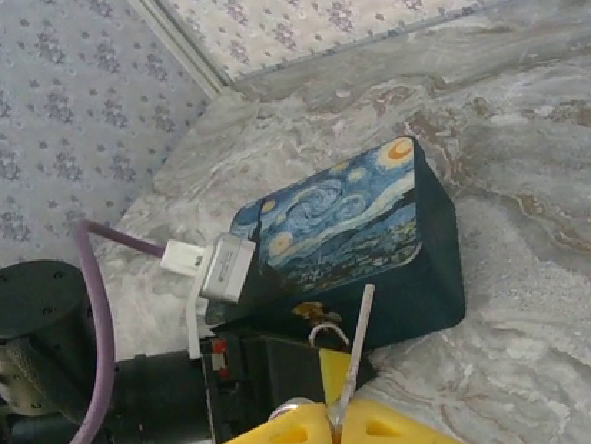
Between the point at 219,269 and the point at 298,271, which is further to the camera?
the point at 298,271

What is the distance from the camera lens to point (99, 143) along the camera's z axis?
888 mm

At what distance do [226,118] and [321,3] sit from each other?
0.226m

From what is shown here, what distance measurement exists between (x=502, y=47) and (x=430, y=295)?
13.03 inches

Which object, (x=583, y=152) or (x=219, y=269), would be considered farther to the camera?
(x=583, y=152)

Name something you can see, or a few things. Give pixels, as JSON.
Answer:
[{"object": "thin pale key", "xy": [361, 331]}]

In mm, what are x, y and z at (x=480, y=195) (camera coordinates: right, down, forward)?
(147, -21, 438)

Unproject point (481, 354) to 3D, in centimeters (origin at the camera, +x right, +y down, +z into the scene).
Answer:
(11.7, 8.3, 34.4)

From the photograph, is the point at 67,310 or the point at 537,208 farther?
the point at 537,208

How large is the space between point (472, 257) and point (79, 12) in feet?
2.429

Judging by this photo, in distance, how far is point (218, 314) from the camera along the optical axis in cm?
37.3

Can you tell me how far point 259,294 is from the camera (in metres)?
0.382

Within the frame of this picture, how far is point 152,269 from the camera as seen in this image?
0.687 m

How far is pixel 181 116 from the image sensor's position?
3.244 feet

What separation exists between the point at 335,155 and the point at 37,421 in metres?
0.400

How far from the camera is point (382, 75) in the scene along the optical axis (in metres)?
0.668

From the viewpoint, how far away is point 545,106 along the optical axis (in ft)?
1.511

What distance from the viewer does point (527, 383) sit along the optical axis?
31.4cm
